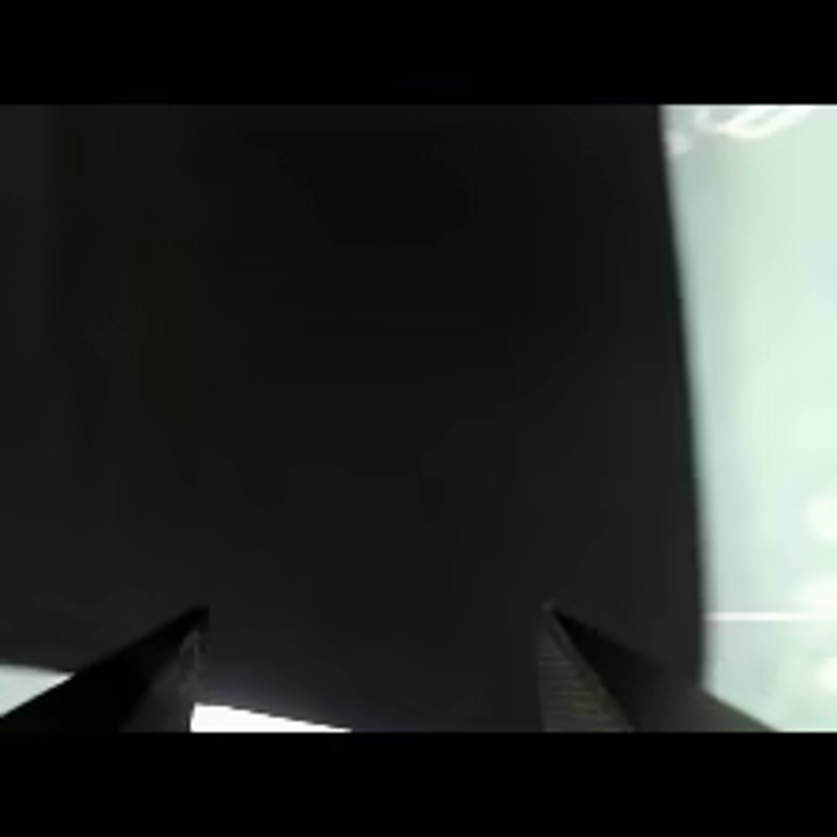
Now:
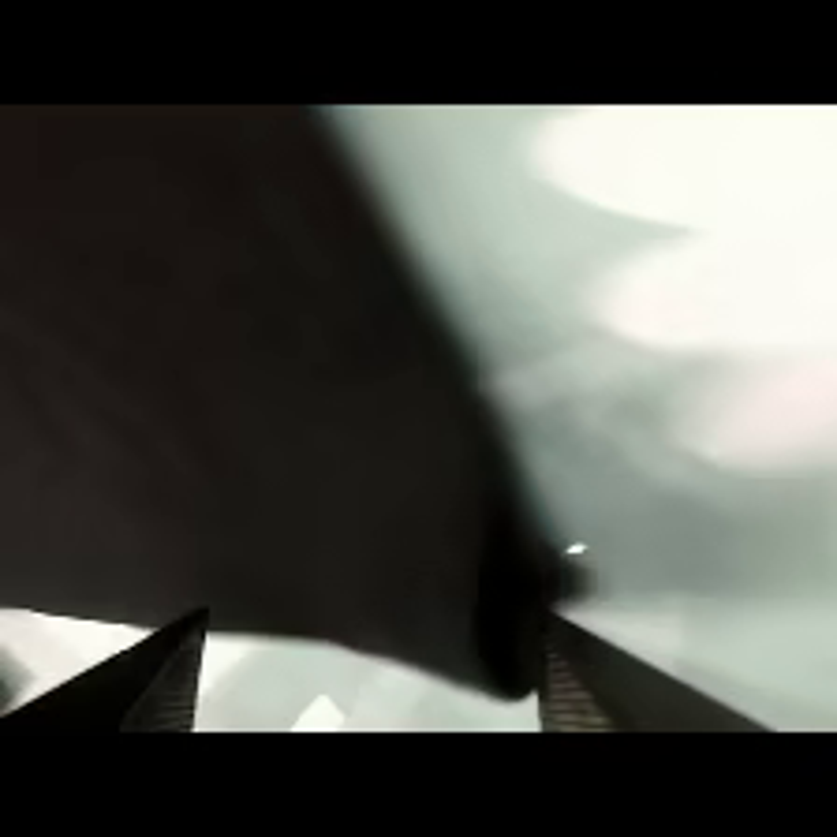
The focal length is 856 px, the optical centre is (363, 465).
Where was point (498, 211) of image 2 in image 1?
[743, 485]
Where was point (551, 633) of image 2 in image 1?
on the gripper
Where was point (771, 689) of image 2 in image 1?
out of view
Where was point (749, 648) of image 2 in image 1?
out of view
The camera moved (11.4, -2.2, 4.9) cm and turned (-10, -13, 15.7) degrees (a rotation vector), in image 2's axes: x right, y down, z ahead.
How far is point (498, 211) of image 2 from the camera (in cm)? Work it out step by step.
Match in image 1: (743, 485)
Lens distortion: small
Without the rotation = (743, 485) rotated by (10, 13, -15.7) degrees = (985, 176)
Shift in x = 985 - 498 = 487 px
Pixels from centre = 985 - 363 = 622 px
Depth = (focal length * move right - pixels from centre * move ahead) / shift = (856 * 11.4 - 622 * 4.9) / 487 = (9758.4 - 3047.8) / 487 = 6710.6 / 487 = 13.8 cm
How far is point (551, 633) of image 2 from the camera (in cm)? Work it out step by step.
Match in image 1: it moves with the camera, so can't triangulate
Depth: about 18.2 cm
